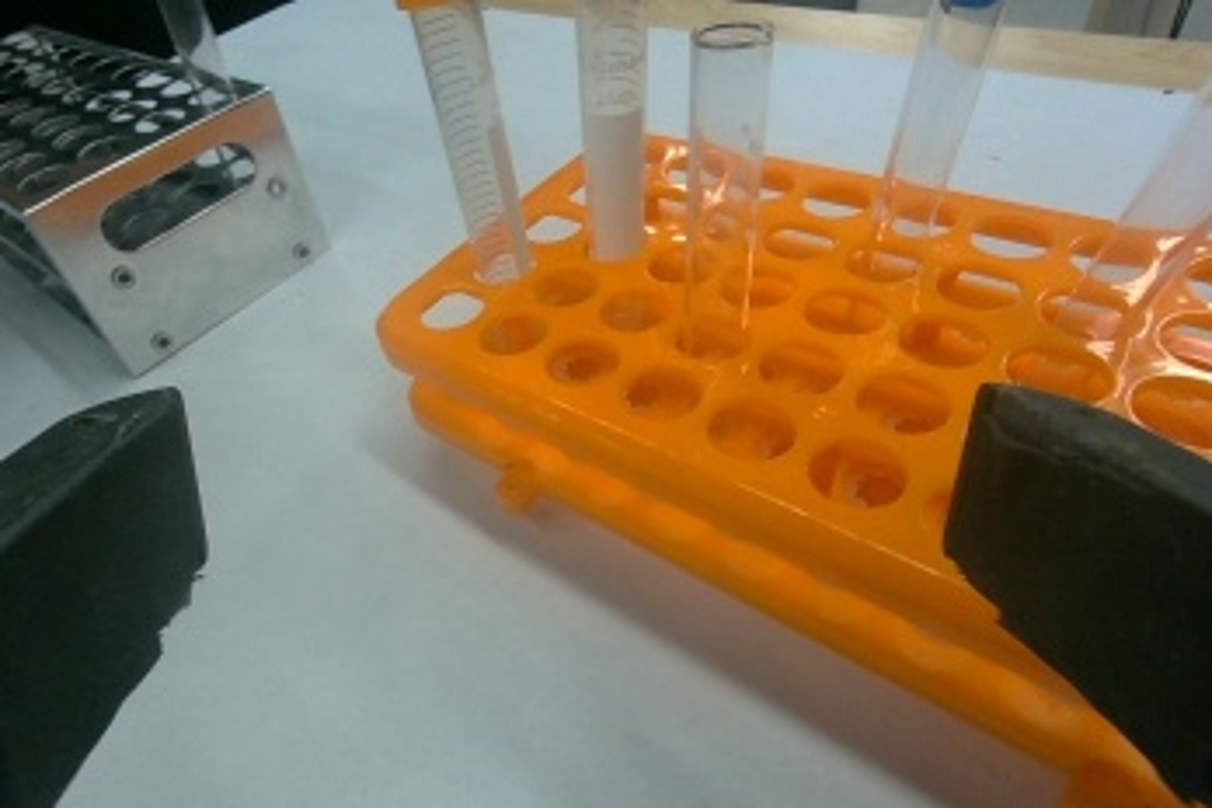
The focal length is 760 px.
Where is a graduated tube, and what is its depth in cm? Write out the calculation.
Location: (625, 78)
Edges: (583, 130), (642, 130)
Span in the image = 642 - 583 = 59 px
Real span ~ 1.4 cm
Depth = focal length * real span / span in the image = 760 * 1.4 / 59 = 18.0 cm
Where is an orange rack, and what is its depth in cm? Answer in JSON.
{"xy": [757, 447], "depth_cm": 16.1}
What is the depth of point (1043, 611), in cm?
7.5
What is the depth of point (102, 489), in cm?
7.0
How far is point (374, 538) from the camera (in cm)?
22.0
